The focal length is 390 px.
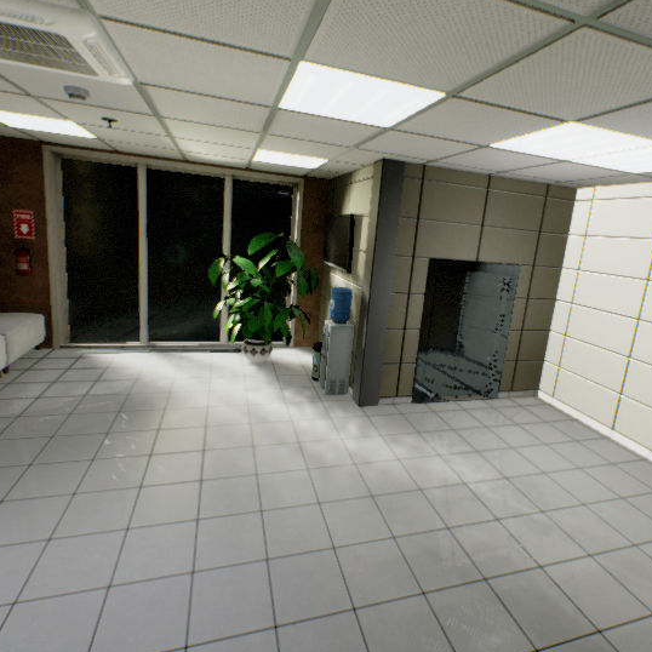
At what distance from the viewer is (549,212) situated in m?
5.42

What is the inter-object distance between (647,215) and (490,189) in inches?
74.5

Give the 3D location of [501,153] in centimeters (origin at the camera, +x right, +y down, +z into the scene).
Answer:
(180, -177, 376)

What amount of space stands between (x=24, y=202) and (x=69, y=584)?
5843 millimetres

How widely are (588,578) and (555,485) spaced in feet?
3.86

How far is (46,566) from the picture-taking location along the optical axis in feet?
9.23

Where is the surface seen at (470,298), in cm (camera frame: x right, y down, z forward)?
(216, -42, 560)

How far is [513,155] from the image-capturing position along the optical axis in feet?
12.5

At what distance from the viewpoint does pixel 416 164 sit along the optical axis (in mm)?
4762

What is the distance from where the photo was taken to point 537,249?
553 cm

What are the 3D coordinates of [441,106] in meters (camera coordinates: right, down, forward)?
(0.82, -1.54, 2.58)

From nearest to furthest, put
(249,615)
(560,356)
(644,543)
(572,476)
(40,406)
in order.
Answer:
(249,615)
(644,543)
(572,476)
(40,406)
(560,356)

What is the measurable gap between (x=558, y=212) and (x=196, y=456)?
5.77 m

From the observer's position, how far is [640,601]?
2719 millimetres

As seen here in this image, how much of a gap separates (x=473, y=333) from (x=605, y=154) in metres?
2.95

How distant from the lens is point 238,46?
206 cm

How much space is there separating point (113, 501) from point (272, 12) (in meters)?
3.67

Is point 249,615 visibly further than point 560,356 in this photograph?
No

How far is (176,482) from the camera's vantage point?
370 cm

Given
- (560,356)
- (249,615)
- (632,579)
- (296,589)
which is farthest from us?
(560,356)

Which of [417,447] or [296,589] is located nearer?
[296,589]

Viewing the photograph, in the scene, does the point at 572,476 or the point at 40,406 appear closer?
the point at 572,476

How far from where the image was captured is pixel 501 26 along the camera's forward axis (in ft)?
5.05
